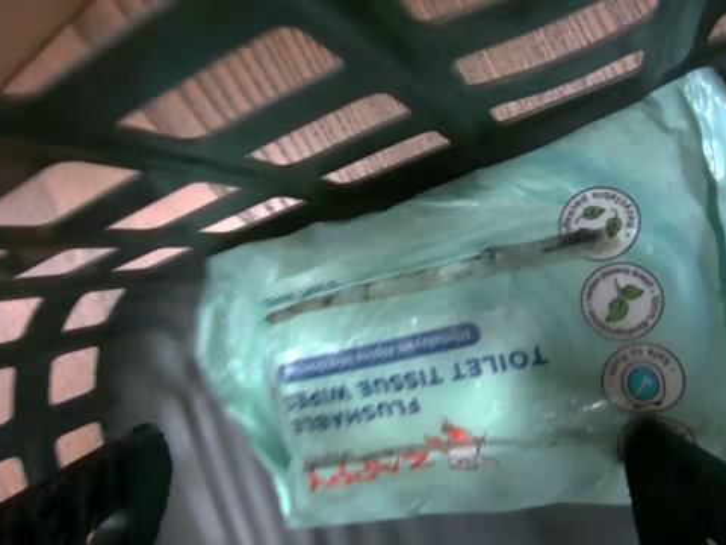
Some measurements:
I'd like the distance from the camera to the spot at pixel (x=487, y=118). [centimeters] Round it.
Somewhere near 9cm.
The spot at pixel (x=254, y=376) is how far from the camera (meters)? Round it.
Estimated at 0.13m.
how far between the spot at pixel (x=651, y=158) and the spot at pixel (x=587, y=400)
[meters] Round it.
My estimate is 0.05m.
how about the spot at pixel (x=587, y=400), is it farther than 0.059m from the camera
yes
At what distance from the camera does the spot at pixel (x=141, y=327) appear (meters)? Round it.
Somewhere near 0.17m.
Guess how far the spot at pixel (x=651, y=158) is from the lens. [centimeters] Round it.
The depth is 9cm.
